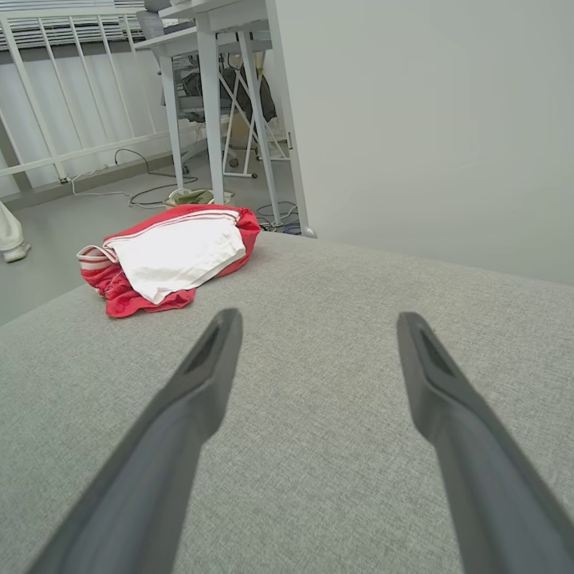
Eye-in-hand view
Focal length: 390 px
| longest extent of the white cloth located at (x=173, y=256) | 13.2 cm |
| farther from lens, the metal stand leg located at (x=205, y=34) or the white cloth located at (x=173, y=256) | the metal stand leg |
